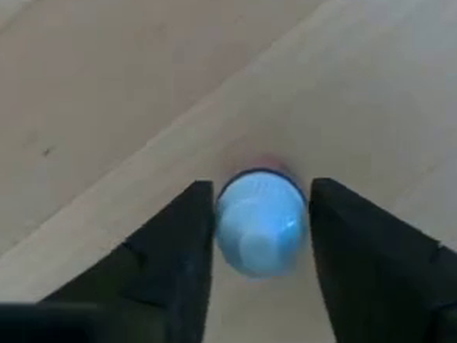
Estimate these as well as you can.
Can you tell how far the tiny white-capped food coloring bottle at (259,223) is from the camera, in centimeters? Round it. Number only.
9

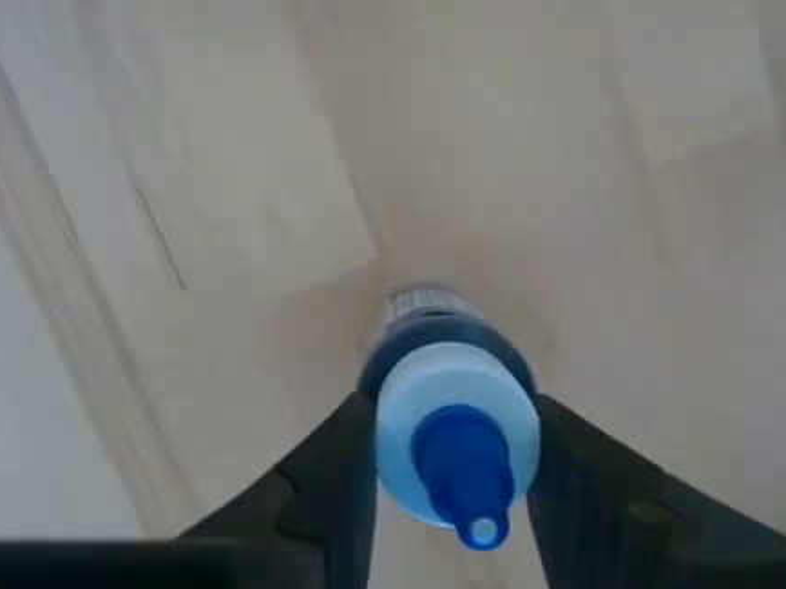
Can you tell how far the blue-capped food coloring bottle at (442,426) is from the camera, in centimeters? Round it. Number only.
9

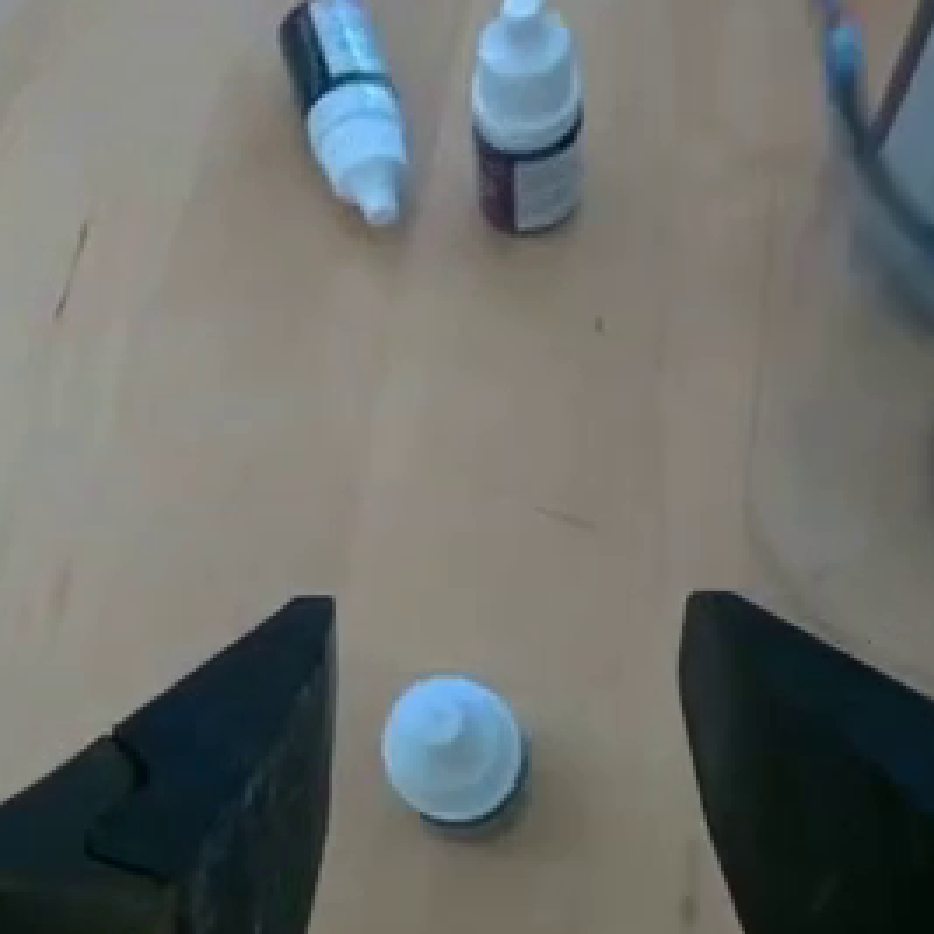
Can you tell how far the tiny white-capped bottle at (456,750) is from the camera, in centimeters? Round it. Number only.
14

